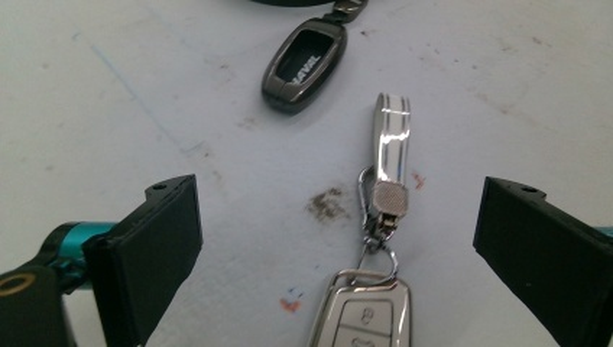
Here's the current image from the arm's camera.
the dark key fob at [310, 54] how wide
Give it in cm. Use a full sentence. The true width of the dark key fob at [310, 54] is 3.7 cm.
